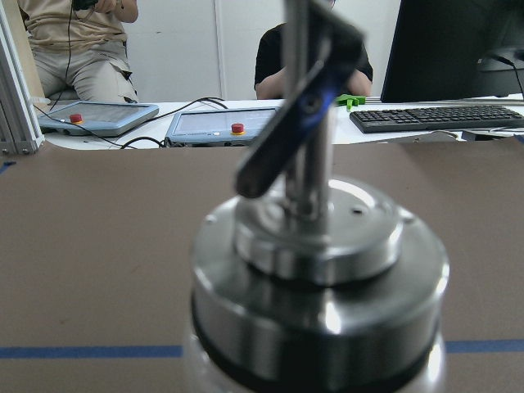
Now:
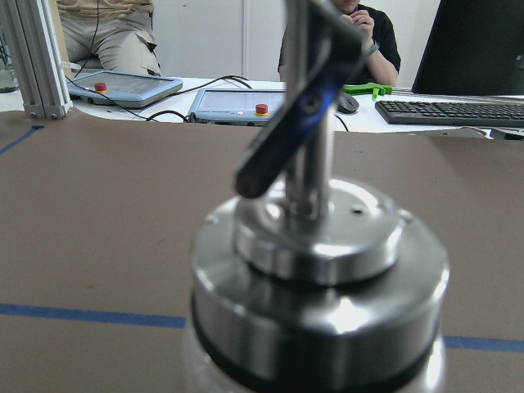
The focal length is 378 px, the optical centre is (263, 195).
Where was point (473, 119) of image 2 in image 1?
[445, 123]
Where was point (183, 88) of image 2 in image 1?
[160, 113]
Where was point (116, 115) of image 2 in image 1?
[92, 144]
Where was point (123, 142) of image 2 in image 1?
[96, 172]
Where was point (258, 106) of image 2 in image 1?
[234, 126]
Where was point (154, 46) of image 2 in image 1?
[129, 73]
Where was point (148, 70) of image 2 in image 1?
[125, 98]
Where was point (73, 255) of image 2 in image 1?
[44, 291]
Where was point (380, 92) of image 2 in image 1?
[354, 103]
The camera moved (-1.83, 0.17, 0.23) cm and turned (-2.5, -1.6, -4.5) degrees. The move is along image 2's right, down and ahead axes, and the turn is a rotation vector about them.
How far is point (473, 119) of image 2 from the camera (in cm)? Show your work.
Match in image 1: (445, 123)
Lens distortion: small
With the camera's turn undone = (445, 123) rotated by (2.5, 1.6, 4.5) degrees = (466, 120)
Parallax in x = 466 − 473 = -7 px, too small to triangulate
Depth by eye ≈ 93.9 cm
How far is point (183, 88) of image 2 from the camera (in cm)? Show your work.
Match in image 1: (160, 113)
Lens distortion: small
With the camera's turn undone = (160, 113) rotated by (2.5, 1.6, 4.5) degrees = (178, 89)
Parallax in x = 178 − 183 = -5 px, too small to triangulate
Depth by eye ≈ 114.3 cm
